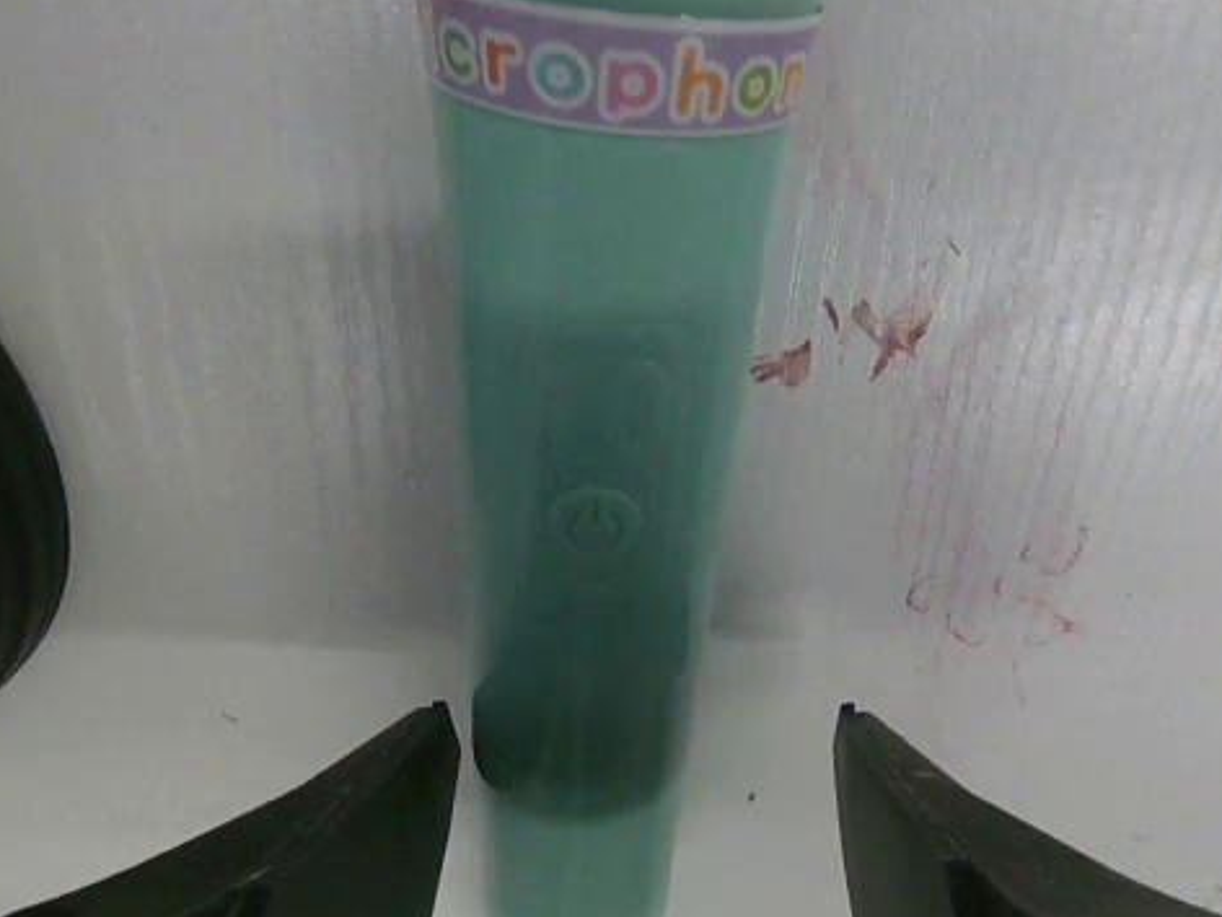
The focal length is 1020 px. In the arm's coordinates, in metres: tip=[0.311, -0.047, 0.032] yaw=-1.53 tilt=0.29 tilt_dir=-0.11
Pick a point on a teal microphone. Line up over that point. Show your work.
Teal microphone: pixel (614, 107)
Where the gripper would land: (644, 733)
Error right in the picture ~ 0.000 m
Error up in the picture ~ 0.087 m
Picture right, in the arm's axes = (cos(yaw), sin(yaw)) = (cos(-1.53), sin(-1.53)) = (0.041, -0.999)
Picture up, in the arm's axes = (-sin(yaw), cos(yaw)) = (0.999, 0.041)
Move = error right * picture right + error up * picture up = 0.000 * (0.041, -0.999) + 0.087 * (0.999, 0.041) = (0.087, 0.004) m
Goal = tip + move = (0.311, -0.047) + (0.087, 0.004) = (0.398, -0.043) m
Distance to move = sqrt(0.087**2 + 0.004**2) = 0.087 m
Lined up to begin with (within 0.02 m)? 0.087 >= 0.02, so no
